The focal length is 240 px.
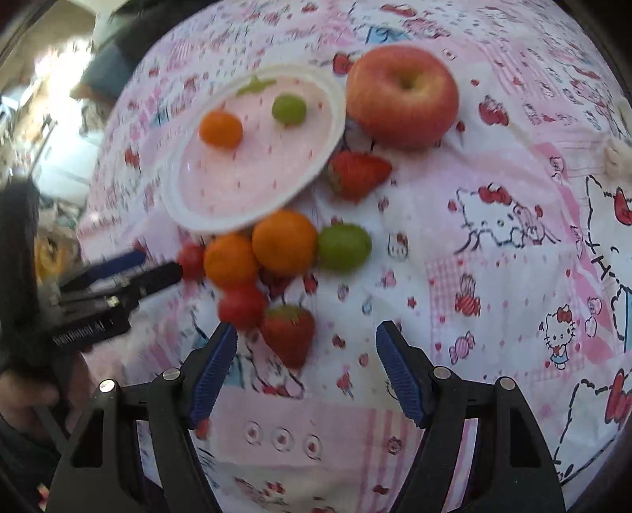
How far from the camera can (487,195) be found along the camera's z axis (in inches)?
4.66

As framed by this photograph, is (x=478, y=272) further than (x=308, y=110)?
No

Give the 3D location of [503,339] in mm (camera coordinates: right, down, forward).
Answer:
(108, 42, 95)

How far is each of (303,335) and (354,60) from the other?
24.5 cm

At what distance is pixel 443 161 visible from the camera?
0.464ft

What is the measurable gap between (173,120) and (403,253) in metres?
0.323

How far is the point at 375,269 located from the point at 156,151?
319 millimetres

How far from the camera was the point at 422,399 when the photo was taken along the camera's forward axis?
0.204ft

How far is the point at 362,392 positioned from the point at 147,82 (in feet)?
1.891

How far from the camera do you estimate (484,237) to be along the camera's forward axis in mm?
108

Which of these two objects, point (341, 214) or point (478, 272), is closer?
point (478, 272)

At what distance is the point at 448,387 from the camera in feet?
0.206

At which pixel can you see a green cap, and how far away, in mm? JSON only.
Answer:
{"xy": [288, 313], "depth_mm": 137}

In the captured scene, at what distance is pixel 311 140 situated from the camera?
18.8 cm

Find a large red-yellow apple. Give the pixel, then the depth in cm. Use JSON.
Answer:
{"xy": [401, 95], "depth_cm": 11.3}

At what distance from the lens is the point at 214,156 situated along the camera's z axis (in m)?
0.229

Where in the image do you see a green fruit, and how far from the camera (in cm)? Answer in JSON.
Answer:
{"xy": [344, 246], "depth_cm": 13.7}

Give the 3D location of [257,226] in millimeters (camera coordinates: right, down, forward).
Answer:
(-32, -23, 155)

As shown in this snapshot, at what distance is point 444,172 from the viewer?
0.138 metres

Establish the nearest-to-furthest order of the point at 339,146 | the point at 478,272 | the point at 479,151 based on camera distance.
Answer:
1. the point at 478,272
2. the point at 479,151
3. the point at 339,146
